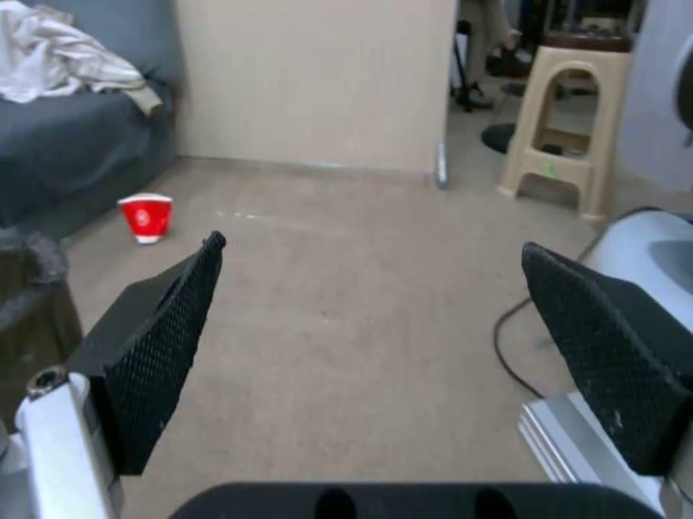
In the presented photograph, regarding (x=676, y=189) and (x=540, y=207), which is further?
(x=676, y=189)

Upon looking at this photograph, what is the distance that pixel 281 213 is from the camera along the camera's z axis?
4.035ft

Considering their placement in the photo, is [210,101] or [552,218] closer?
[552,218]

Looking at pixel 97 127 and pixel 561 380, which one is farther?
pixel 97 127

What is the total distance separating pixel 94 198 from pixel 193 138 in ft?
1.705

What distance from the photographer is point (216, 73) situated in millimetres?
1464

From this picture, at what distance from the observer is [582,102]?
2479 millimetres

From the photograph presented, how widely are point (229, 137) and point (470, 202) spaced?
1.037 meters

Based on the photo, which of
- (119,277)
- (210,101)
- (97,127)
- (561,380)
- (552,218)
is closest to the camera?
(561,380)

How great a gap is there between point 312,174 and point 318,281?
61.9 cm

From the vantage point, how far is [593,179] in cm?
116.0

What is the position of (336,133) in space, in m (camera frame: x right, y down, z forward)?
(-0.042, -0.408, 1.500)

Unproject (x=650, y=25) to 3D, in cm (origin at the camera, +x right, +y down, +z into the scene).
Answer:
(130.1, -76.2, 149.6)

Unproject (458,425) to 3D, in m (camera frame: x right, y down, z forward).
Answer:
(0.200, 0.221, 0.632)

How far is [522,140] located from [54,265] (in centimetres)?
137.2

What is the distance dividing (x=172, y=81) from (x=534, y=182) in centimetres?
151.5

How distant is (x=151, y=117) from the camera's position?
4.359 feet

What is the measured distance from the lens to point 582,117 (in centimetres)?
217.1

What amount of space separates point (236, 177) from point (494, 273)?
103.2 cm

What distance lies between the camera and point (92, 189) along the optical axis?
1.141 metres

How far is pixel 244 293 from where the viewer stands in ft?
2.978

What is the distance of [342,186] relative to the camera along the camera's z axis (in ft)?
4.591

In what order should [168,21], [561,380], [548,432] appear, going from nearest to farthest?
1. [548,432]
2. [561,380]
3. [168,21]
